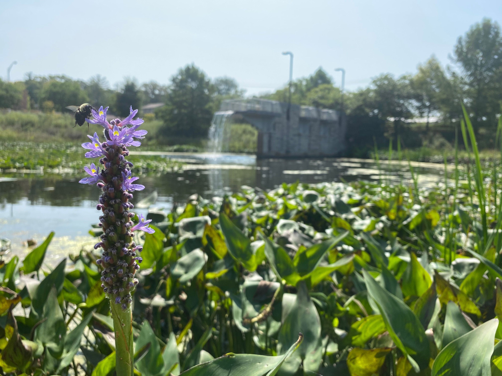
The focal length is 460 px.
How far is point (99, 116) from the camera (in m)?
1.298
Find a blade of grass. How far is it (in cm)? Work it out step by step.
Pixel: (478, 174)
Endpoints: (463, 104), (485, 241)
Apparent size = √((485 - 463)² + (241 - 104)²) = 139 px
Real size ≈ 45.0 cm
Depth = focal length · real size / apparent size = 460 · 45.0 / 139 = 148.9 cm
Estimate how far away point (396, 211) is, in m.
1.782
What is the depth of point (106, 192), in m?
1.294
